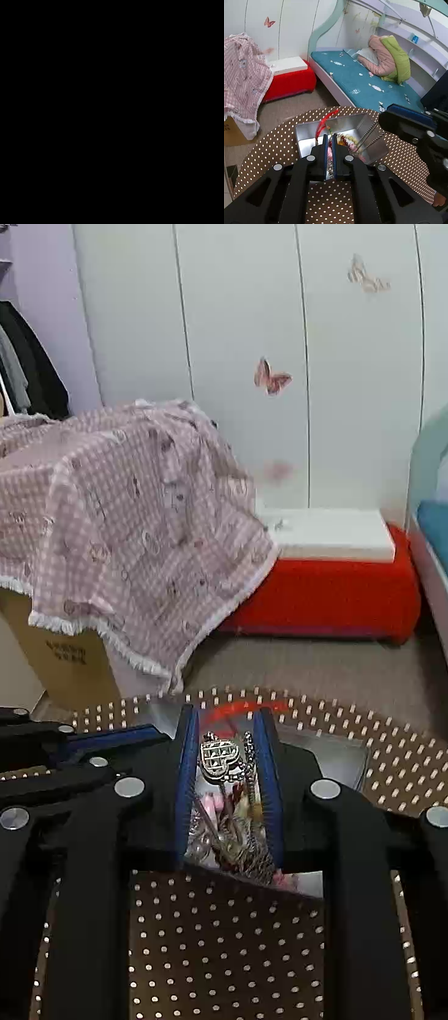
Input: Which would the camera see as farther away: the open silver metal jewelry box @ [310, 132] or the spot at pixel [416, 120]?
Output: The open silver metal jewelry box @ [310, 132]
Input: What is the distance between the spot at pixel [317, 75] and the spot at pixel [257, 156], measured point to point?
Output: Roughly 1103 millimeters
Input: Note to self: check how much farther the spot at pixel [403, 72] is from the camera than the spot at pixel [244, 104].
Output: Roughly 462 millimeters
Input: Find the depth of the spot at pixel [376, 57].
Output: Roughly 1095 millimeters
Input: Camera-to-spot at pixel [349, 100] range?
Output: Roughly 799 millimeters
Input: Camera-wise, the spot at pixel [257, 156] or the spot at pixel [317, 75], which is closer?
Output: The spot at pixel [257, 156]
